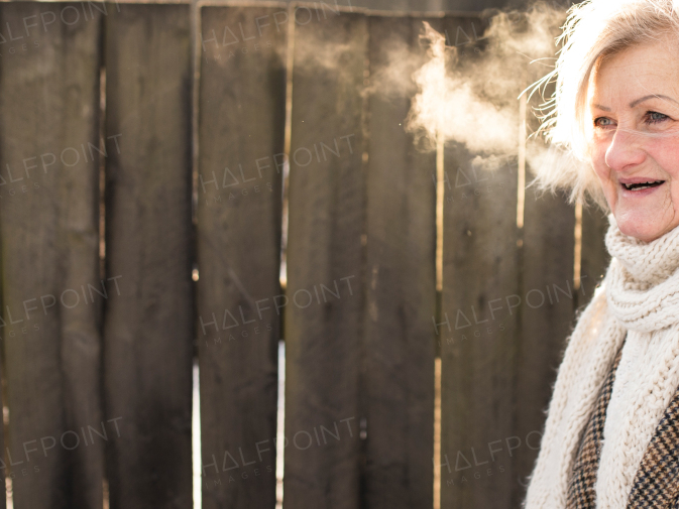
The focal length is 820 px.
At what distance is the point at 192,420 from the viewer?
2.33 metres

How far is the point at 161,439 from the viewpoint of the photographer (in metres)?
2.33

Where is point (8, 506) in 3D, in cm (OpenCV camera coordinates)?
(-90, 70, 236)

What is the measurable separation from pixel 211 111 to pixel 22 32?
52 cm

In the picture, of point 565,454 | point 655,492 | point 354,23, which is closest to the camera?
point 655,492

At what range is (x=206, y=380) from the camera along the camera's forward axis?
91.2 inches

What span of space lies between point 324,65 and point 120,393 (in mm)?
1067

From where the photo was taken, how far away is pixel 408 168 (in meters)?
2.29

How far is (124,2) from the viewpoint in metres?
2.23

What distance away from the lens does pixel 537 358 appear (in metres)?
2.35

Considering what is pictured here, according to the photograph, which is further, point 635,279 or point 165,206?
point 165,206

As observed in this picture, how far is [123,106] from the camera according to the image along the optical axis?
7.45ft

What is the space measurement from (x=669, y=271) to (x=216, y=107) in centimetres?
135

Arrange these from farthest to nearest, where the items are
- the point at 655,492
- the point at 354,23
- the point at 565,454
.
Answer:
the point at 354,23 > the point at 565,454 > the point at 655,492

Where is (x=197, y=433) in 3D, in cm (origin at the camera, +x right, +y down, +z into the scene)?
(-39, 50, 235)

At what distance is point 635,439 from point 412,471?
3.80ft

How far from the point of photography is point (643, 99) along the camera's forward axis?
1331mm

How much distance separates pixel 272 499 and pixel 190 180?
36.3 inches

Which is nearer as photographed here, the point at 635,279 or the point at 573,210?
the point at 635,279

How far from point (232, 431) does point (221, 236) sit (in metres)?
0.55

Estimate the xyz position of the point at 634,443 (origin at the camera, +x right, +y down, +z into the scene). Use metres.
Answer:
(0.47, 0.30, 1.26)

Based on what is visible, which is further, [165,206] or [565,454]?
[165,206]

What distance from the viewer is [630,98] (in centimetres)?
135
